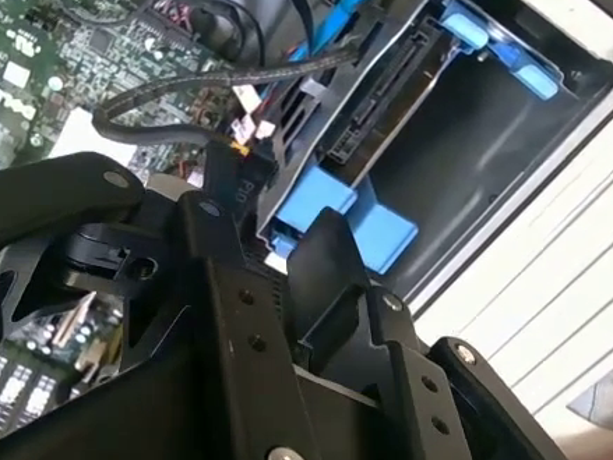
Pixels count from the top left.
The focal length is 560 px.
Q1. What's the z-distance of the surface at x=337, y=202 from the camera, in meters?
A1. approx. 0.218 m

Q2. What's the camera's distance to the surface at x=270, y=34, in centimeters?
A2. approx. 32.6 cm

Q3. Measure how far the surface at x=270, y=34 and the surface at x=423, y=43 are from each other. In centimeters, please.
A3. approx. 15.3 cm

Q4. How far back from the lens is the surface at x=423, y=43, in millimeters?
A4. approx. 196 mm

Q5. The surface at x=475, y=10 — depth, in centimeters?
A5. approx. 18.8 cm

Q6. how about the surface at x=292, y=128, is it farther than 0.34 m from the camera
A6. no

